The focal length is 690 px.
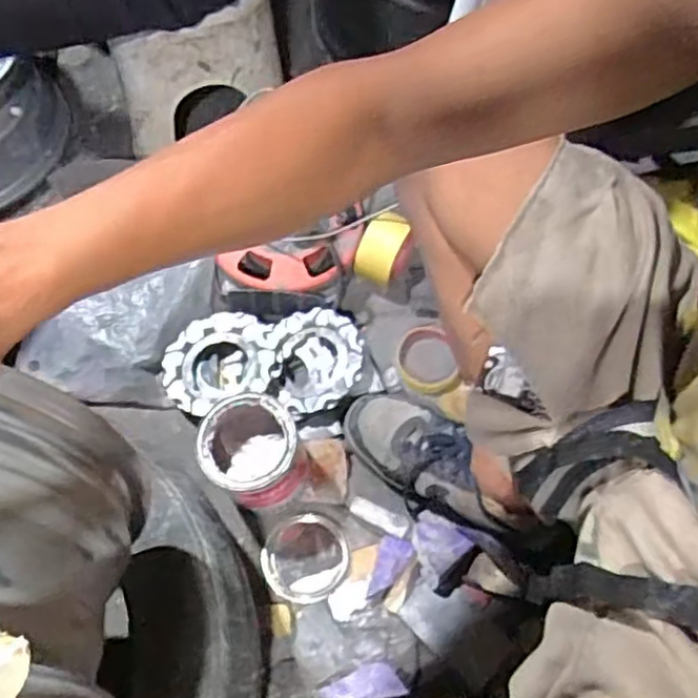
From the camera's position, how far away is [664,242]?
556 mm

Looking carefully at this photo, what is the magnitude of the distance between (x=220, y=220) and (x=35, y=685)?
26.5cm

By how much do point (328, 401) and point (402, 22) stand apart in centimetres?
50.0

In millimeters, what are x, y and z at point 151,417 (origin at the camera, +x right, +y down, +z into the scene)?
(-244, 85, 858)

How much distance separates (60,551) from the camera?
0.435 meters

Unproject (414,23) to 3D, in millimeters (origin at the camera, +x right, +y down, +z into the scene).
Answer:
(85, -421, 898)

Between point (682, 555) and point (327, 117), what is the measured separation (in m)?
0.339

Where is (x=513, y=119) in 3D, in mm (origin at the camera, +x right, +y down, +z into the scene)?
(82, -115, 346)

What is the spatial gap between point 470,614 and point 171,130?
0.740m

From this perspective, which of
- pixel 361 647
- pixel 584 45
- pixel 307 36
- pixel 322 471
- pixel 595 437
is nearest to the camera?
pixel 584 45

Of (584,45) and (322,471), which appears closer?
(584,45)

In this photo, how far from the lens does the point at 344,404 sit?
2.798 ft

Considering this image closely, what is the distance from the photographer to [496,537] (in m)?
0.729

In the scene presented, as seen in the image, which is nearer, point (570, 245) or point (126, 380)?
point (570, 245)

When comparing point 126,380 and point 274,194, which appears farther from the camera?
point 126,380

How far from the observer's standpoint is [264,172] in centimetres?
38.0

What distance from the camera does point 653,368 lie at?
0.496m

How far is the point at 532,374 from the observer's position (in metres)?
0.567

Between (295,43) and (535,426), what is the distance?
958 mm

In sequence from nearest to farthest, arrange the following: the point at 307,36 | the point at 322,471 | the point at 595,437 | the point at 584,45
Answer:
the point at 584,45
the point at 595,437
the point at 322,471
the point at 307,36

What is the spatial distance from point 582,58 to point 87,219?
0.251 m

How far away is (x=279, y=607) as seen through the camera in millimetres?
751

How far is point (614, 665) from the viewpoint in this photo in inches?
16.23
